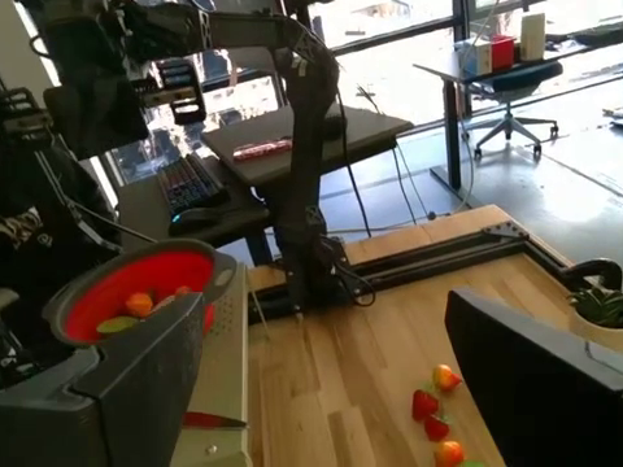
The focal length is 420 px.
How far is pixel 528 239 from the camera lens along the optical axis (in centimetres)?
76.1

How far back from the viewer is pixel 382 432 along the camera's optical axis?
1.702ft

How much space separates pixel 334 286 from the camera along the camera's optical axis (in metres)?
0.74

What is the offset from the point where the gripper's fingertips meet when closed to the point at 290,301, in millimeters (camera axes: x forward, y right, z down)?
(643, -45, 103)

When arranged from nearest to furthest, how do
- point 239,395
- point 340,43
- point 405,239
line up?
1. point 239,395
2. point 405,239
3. point 340,43

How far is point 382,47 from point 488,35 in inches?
53.44

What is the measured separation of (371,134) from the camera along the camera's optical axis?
1.06 metres

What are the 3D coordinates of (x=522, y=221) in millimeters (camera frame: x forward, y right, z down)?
(2379, 1169, -68)

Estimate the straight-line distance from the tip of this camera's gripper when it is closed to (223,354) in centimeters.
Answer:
39.5

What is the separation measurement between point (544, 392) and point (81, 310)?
0.54 metres

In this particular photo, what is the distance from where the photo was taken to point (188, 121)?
39.6 cm

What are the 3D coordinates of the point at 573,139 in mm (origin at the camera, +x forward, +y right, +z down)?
(3123, 1901, -685)

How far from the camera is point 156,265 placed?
22.55 inches

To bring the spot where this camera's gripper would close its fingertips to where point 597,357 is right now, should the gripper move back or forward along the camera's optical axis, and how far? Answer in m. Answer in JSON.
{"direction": "back", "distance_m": 0.038}

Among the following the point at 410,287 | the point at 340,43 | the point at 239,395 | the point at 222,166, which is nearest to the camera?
the point at 239,395

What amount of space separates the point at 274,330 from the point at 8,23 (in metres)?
3.18

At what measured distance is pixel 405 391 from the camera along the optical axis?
1.852ft

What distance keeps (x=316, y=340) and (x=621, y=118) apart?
352.5cm

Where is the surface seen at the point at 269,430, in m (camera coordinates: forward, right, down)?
(0.554, -0.056, 0.261)

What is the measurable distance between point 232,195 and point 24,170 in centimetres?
57.1

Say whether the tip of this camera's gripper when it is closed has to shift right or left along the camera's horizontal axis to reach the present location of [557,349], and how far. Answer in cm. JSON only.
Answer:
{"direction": "right", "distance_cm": 3.6}

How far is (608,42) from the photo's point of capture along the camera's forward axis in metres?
2.17

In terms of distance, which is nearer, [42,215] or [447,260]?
[42,215]

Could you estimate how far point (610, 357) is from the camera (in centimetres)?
7.2

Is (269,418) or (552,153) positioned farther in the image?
(552,153)

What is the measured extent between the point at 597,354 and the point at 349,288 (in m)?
0.67
